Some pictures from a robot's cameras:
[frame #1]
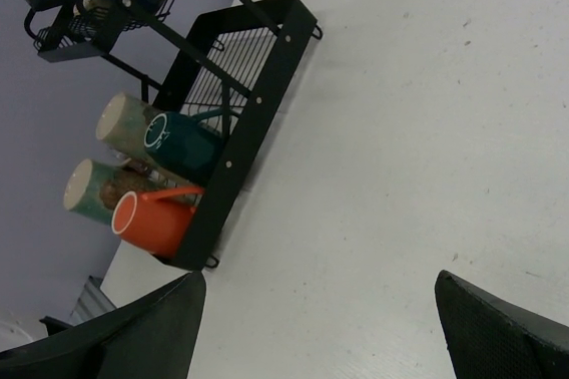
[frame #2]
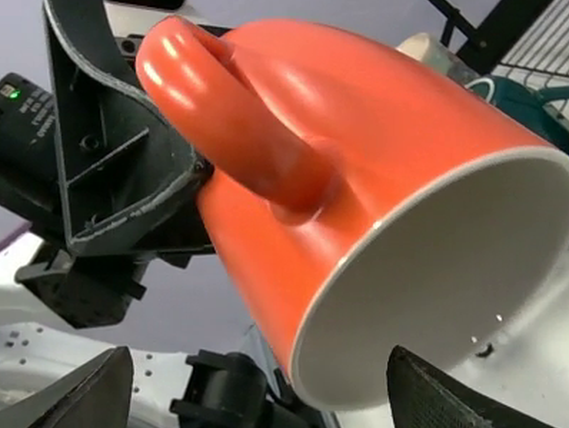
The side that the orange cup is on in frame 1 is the left.
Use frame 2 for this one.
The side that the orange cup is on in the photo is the right.
